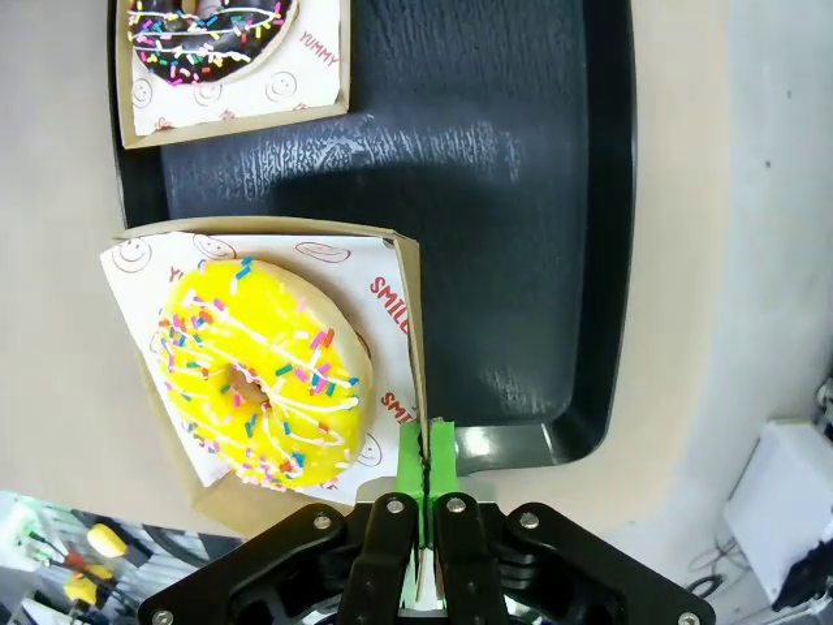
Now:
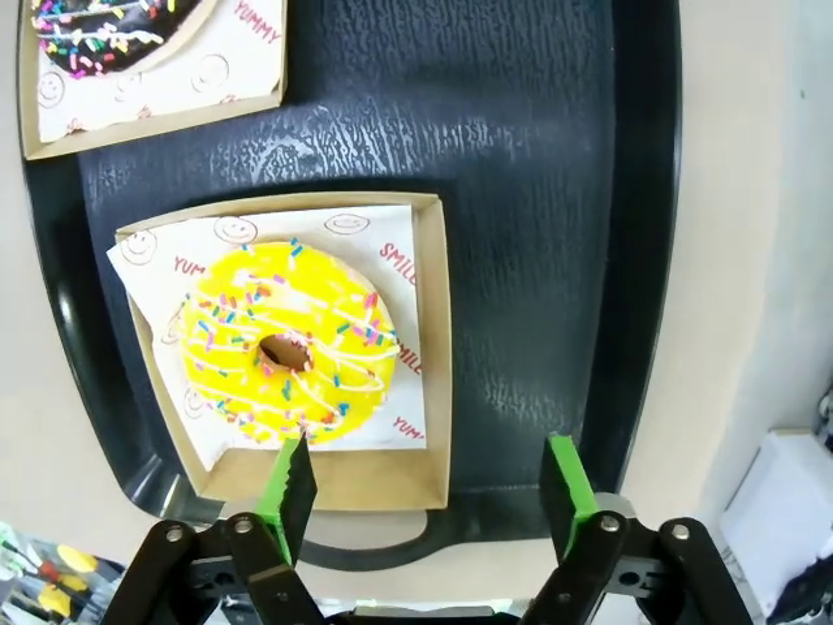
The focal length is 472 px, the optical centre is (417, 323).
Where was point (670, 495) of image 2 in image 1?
[658, 436]
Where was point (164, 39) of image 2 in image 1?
[251, 59]
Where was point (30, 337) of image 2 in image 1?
[99, 309]
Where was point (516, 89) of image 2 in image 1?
[514, 100]
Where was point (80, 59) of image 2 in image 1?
[179, 70]
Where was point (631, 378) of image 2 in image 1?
[612, 320]
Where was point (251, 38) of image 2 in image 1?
[314, 60]
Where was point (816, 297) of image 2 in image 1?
[809, 288]
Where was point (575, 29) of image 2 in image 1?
[558, 53]
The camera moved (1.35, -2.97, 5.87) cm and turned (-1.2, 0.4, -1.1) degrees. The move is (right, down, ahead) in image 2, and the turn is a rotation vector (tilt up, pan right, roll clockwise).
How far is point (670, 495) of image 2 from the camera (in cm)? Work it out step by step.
Match in image 1: (658, 436)
Lens distortion: too large to triangulate
Estimated depth ~ 26.5 cm
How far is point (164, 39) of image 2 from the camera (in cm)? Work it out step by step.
Match in image 1: (251, 59)
Lens distortion: too large to triangulate
Estimated depth ~ 13.5 cm
